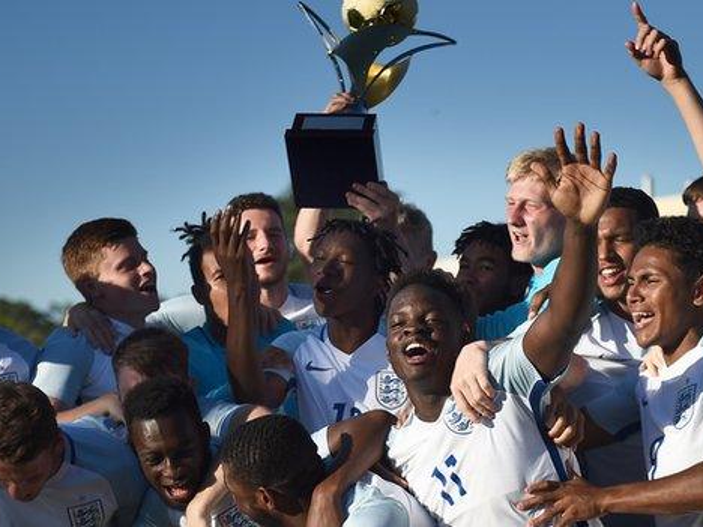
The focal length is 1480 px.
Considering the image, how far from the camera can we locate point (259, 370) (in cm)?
643

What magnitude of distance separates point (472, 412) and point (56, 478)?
6.44ft

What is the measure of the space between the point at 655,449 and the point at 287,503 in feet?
4.40

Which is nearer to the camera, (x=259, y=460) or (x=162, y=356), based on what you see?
(x=259, y=460)

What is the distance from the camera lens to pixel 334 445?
218 inches

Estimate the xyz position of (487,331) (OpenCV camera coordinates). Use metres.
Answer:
(0.60, 0.30, 6.54)

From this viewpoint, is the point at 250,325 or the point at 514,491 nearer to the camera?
the point at 514,491

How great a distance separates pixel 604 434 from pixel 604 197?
1.24 metres

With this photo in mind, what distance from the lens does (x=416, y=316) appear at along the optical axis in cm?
528

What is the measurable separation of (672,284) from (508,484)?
0.99 m

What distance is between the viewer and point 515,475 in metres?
5.07

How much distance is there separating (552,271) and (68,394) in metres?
2.31

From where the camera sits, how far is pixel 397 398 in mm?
6255

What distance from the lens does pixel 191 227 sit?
7.69 metres

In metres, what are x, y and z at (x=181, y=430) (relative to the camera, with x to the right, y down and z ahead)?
(-0.67, 0.66, 5.84)

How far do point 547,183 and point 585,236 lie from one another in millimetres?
241

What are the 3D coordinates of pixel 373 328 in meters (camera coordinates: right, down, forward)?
(0.10, 0.29, 6.63)

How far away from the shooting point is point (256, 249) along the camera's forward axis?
7683 mm

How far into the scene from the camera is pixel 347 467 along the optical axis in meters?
5.37

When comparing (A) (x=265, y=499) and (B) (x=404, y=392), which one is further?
(B) (x=404, y=392)

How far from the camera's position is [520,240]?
686cm
